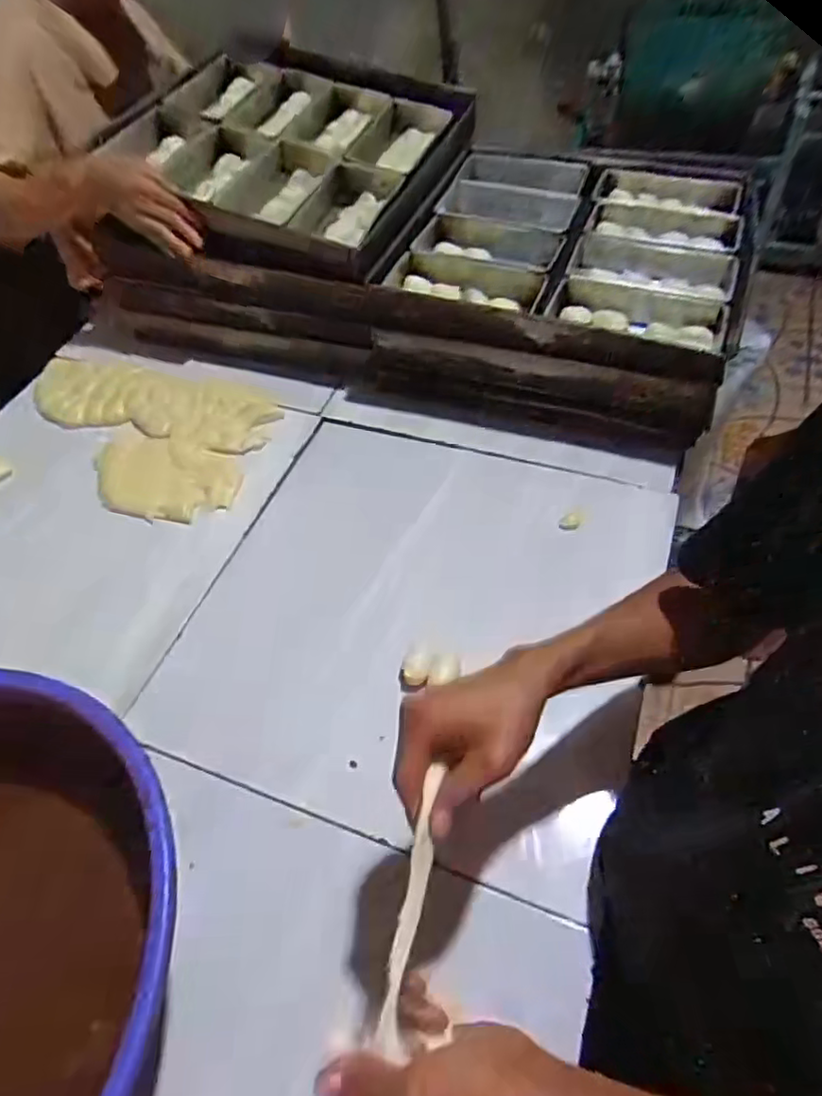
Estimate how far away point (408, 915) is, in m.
0.350
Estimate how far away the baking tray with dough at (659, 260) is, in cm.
85.0
